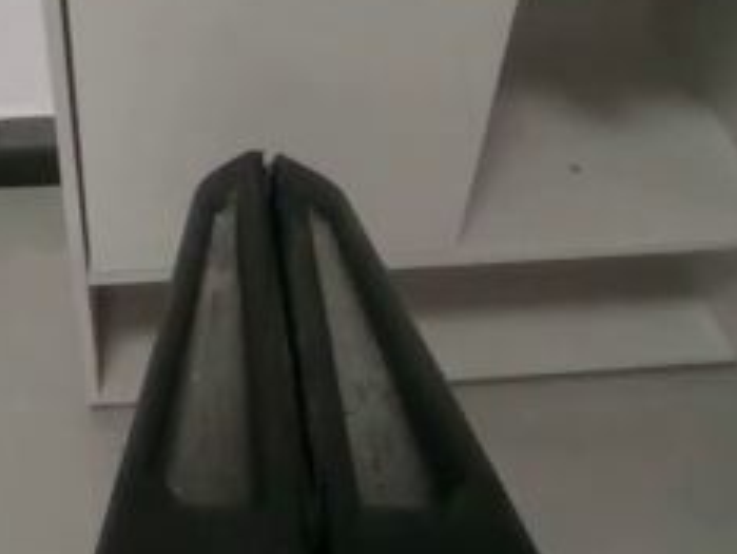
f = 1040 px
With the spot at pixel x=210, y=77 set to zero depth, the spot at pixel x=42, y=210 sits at 0.316 metres.
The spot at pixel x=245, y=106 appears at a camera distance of 0.557 metres.
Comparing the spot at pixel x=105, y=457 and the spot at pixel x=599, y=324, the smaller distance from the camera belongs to the spot at pixel x=105, y=457.
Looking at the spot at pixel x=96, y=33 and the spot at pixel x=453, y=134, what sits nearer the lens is the spot at pixel x=96, y=33.
